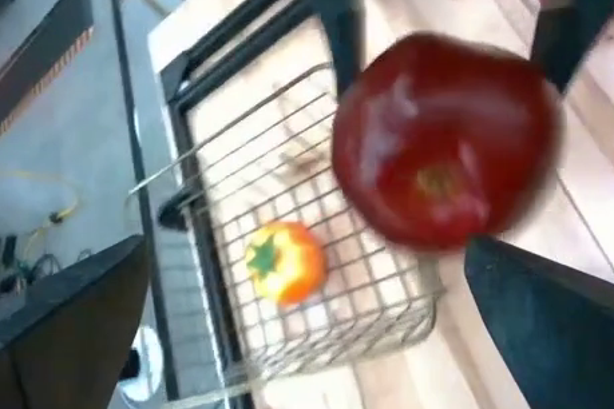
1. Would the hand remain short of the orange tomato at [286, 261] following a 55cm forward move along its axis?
no
